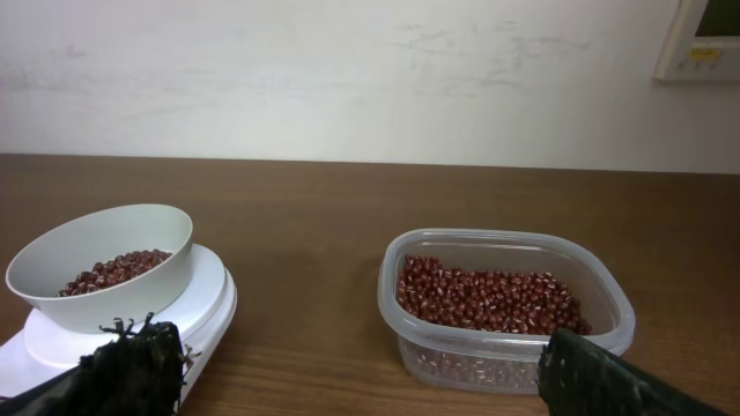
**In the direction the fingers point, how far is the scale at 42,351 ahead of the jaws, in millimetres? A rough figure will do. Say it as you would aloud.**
one hundred nineteen millimetres

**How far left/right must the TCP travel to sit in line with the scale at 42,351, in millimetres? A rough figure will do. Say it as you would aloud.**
left by two hundred twenty-five millimetres

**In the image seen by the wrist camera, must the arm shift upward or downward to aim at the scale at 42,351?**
down

